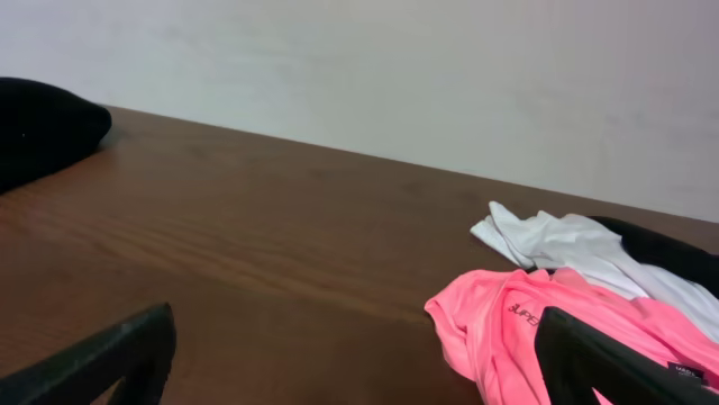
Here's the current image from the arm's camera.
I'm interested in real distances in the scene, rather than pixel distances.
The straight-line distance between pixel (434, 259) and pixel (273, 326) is 191 millimeters.
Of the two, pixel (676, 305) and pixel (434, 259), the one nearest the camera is pixel (676, 305).
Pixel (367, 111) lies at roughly 589 millimeters from the camera.
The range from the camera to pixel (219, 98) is 624 millimeters.
